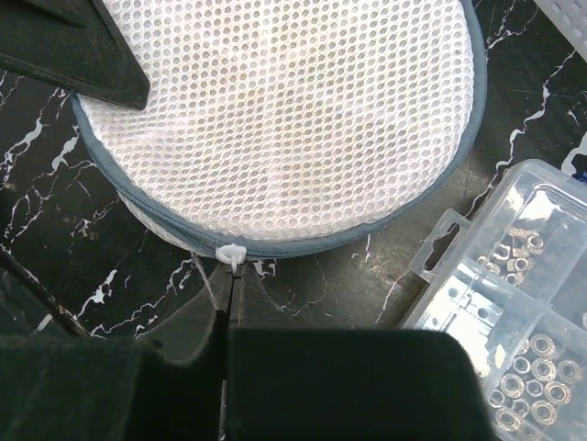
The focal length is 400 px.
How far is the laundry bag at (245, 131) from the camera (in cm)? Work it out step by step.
True size ≈ 14.8 cm
Opposite edges: (81, 131), (476, 131)
Size in the image = 476 − 81 = 395 px
Distance from the camera = focal length × true size / size in the image = 400 × 14.8 / 395 = 15.0 cm
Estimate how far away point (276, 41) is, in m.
0.15
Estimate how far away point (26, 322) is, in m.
0.28
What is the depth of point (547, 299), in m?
0.21
